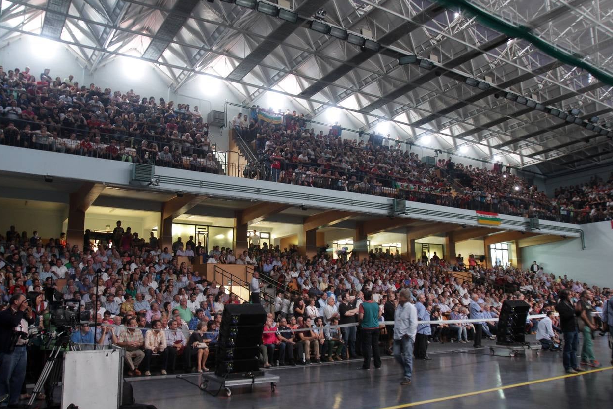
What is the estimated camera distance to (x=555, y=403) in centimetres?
622

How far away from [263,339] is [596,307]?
1730 cm

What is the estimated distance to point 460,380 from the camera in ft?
26.6

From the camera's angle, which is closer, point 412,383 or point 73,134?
point 412,383

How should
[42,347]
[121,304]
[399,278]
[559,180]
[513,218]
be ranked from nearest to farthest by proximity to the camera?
[42,347], [121,304], [399,278], [513,218], [559,180]

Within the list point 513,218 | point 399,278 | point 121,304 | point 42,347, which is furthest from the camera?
point 513,218

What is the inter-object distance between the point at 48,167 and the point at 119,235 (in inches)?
162

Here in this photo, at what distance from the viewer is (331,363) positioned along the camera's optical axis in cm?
1075

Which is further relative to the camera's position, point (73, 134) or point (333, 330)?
point (73, 134)

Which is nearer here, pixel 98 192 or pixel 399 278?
pixel 98 192

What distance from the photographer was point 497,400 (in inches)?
256

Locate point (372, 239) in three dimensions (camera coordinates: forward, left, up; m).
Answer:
(27.47, -3.87, -2.08)

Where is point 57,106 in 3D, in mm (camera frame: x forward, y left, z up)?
(14703, 7884, 3087)

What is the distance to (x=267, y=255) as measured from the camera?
18496 mm

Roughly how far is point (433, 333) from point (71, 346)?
11270 millimetres

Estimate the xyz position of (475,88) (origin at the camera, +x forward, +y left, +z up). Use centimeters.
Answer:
(2370, -855, 587)

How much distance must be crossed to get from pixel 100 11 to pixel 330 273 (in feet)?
42.6

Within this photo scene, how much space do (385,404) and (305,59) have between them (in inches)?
696

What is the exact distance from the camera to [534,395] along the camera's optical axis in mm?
6767

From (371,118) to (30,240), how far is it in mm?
19883

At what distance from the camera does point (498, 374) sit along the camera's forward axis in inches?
338

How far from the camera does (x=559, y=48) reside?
1832 cm

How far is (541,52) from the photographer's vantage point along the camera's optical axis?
20660 millimetres
